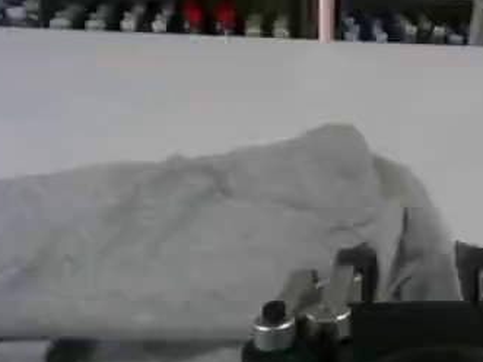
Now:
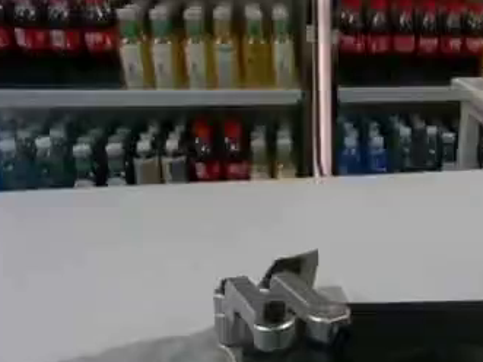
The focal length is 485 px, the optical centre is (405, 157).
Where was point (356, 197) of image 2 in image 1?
[364, 61]
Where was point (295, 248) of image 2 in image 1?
[294, 102]
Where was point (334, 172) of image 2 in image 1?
hidden
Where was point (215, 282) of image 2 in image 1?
[200, 126]
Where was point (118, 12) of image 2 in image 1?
out of view
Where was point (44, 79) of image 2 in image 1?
out of view
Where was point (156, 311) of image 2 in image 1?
[129, 148]
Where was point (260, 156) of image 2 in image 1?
hidden
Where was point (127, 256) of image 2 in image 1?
[97, 94]
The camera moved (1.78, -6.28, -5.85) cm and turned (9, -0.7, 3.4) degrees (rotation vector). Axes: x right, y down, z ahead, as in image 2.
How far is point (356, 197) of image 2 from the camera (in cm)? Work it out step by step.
Match in image 1: (364, 61)
Lens distortion: small
Corrected for the turn = (364, 61) rotated by (-9, 0.7, -3.4) degrees = (367, 141)
Parallax in y = 141 - 197 = -56 px
Pixels from centre = 141 - 157 = -16 px
Depth = (focal length * move down - pixels from centre * move ahead) / parallax = (485 * (-6.28) - (-16) * (-5.85)) / (-56) = (-3045.8 - 93.6) / (-56) = -3139.4 / (-56) = 56.1 cm
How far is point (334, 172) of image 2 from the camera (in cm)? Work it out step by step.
Match in image 1: hidden, so can't triangulate
Depth: about 131.9 cm
